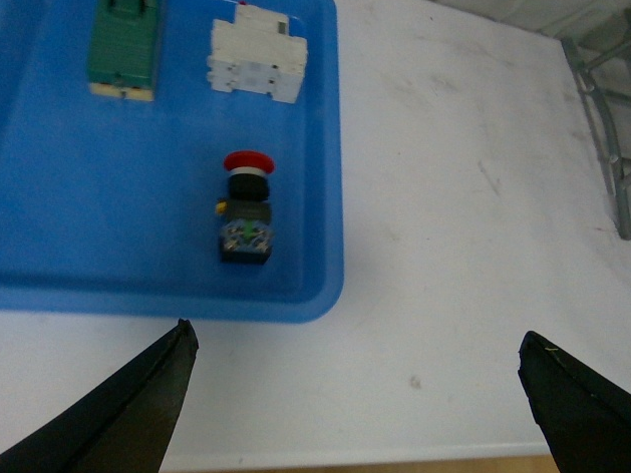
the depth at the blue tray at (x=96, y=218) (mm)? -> Roughly 276 mm
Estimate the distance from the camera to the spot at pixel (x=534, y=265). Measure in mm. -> Roughly 380 mm
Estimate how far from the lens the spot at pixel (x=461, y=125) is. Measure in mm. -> Roughly 419 mm
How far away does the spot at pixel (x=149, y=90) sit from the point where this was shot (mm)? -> Roughly 309 mm
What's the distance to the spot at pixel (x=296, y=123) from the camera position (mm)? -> Roughly 351 mm
